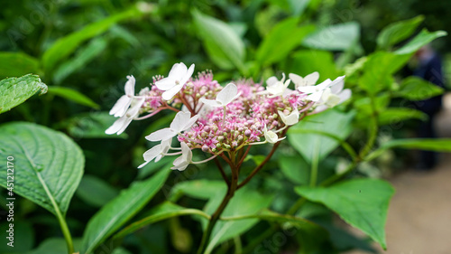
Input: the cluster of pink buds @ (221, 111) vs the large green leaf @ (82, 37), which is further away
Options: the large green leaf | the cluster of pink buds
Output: the large green leaf
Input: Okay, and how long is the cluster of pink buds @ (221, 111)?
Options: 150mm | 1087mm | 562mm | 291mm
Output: 150mm
